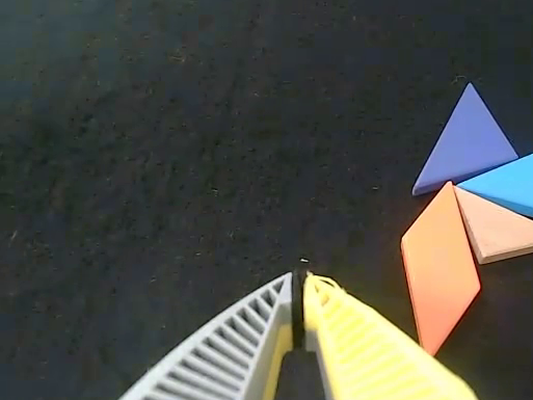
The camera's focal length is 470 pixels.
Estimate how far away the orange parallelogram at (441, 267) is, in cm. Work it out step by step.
True size ≈ 2.5 cm
Edge pixels: (407, 275), (473, 261)
Size in pixels = √((473 − 407)² + (275 − 261)²) = 67 px
Distance = focal length × true size / size in pixels = 470 × 2.5 / 67 = 17.5 cm
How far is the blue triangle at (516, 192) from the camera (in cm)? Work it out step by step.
True size ≈ 2.3 cm
Edge pixels: (505, 164), (526, 215)
Size in pixels = √((526 − 505)² + (215 − 164)²) = 55 px
Distance = focal length × true size / size in pixels = 470 × 2.3 / 55 = 19.7 cm
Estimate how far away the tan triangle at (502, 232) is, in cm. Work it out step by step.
True size ≈ 2.2 cm
Edge pixels: (490, 262), (512, 212)
Size in pixels = √((512 − 490)² + (262 − 212)²) = 55 px
Distance = focal length × true size / size in pixels = 470 × 2.2 / 55 = 18.8 cm
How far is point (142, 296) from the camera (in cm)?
18.8
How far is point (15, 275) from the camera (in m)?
0.198
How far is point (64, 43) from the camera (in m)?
0.269
